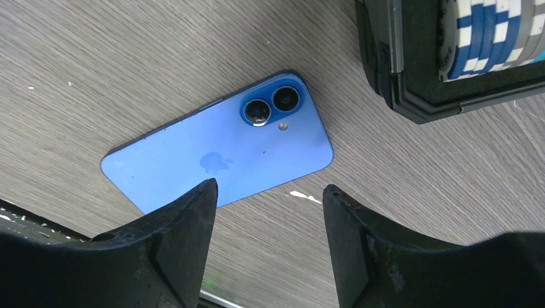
Is the chip case seen at (411, 83) left or right of the gripper, and by how much? Answer in a sentence.
Compared with the fingertips, the chip case seen at (411, 83) sits off to the side by 2.3 inches to the right.
Is the blue phone seen at (218, 157) left or right of the gripper, and by how much? Answer in a sentence.
Compared with the fingertips, the blue phone seen at (218, 157) sits off to the side by 1.3 inches to the left.
How far ahead of the fingertips is the chip case seen at (411, 83), measured along the gripper's pointing direction? Answer in a sentence.
Only counting the approach direction, the chip case seen at (411, 83) is forward of the fingertip plane by 0.4 inches.
